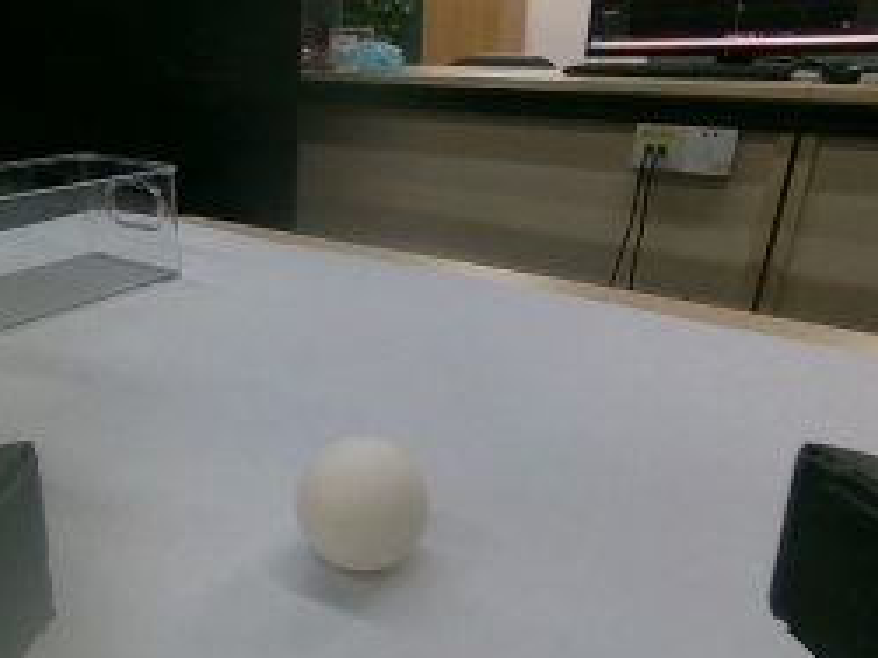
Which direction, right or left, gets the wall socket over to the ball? left
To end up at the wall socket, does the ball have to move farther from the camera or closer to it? farther
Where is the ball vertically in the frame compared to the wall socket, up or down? down
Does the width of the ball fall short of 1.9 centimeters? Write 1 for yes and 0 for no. 0
